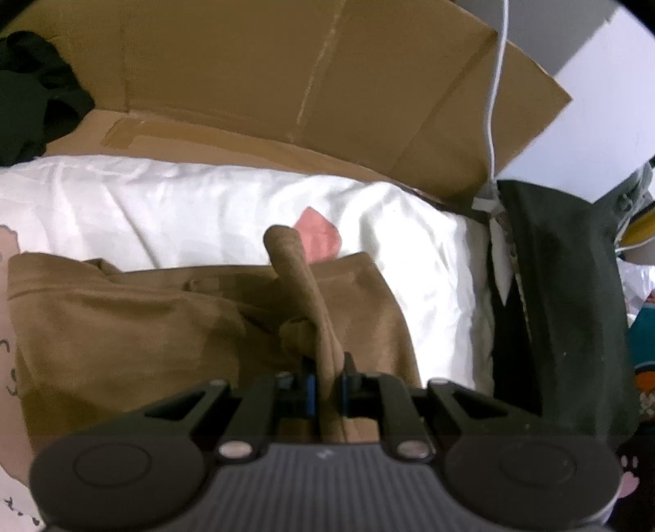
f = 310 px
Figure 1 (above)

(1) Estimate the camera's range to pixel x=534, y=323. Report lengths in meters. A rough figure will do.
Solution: Approximately 0.22 m.
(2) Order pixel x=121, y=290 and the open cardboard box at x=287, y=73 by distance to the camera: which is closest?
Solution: Pixel x=121, y=290.
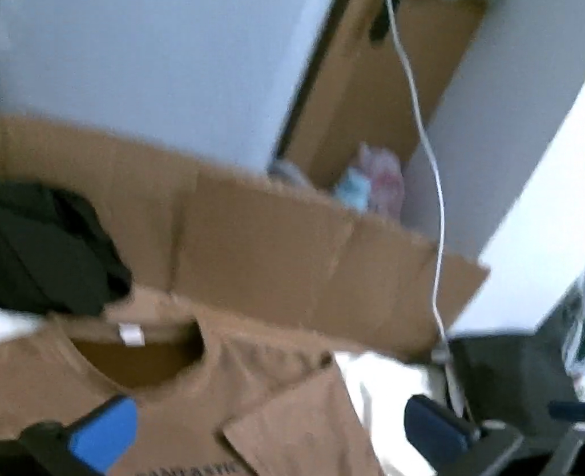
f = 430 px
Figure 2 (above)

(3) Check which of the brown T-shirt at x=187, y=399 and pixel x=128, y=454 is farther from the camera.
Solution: The brown T-shirt at x=187, y=399.
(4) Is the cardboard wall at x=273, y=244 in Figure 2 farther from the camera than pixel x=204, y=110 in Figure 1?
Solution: Yes.
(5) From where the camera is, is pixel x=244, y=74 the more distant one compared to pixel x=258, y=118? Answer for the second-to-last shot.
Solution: No.
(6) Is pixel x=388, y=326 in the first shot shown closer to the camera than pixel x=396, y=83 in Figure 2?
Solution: Yes.
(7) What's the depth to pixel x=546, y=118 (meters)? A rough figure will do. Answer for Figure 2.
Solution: Approximately 0.54 m.
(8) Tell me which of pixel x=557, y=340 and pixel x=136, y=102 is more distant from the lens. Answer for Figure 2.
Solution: Pixel x=557, y=340.
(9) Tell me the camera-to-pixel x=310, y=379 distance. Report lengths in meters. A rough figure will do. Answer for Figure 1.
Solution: Approximately 0.11 m.
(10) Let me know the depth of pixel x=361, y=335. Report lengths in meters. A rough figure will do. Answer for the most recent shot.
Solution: Approximately 0.66 m.
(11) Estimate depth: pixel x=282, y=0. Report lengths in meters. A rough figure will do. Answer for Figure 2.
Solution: Approximately 0.47 m.
